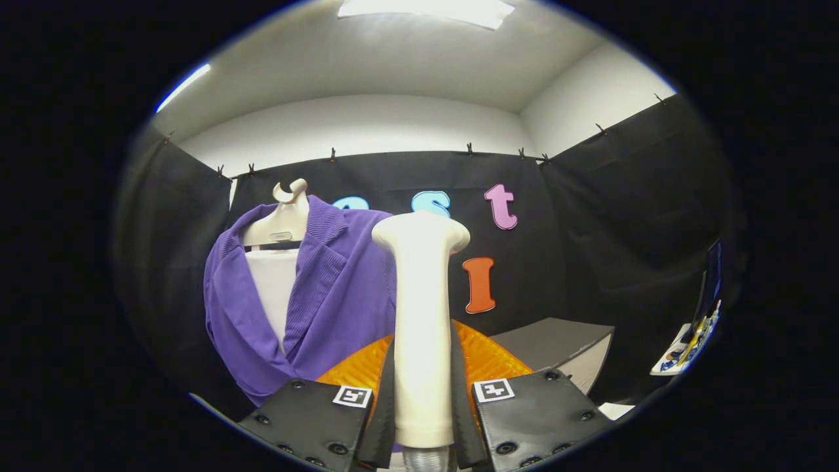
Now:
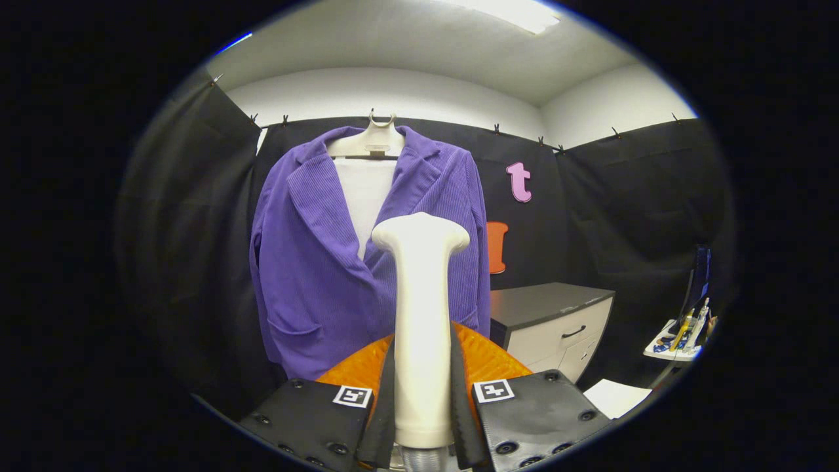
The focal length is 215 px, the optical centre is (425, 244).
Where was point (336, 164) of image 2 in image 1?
[249, 258]
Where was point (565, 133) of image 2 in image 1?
[550, 138]
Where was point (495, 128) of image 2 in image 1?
[468, 148]
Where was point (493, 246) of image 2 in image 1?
[477, 283]
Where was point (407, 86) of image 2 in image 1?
[376, 114]
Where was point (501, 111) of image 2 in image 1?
[476, 125]
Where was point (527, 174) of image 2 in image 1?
[509, 196]
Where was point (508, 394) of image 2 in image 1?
on the gripper
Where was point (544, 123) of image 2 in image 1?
[526, 131]
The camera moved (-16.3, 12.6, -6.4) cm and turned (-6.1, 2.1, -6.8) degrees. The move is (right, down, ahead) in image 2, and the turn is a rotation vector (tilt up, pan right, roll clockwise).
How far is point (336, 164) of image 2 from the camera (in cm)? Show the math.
In image 1: (249, 258)
Lens distortion: too large to triangulate
Depth ~ 34.2 cm
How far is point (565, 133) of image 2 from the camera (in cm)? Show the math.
In image 1: (550, 138)
Lens distortion: too large to triangulate
Depth ~ 160.6 cm
